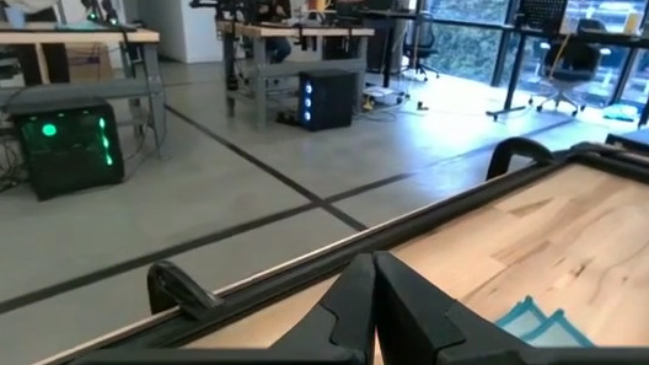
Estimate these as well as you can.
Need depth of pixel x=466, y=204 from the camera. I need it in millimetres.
around 527 millimetres

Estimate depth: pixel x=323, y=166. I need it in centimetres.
around 291.3 centimetres

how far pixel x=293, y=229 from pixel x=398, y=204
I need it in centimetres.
around 69.6 centimetres

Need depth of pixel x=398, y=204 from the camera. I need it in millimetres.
around 2402 millimetres

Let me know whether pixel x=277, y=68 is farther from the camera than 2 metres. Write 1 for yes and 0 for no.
1

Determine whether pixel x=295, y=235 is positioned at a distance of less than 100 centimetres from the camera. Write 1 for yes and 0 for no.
0

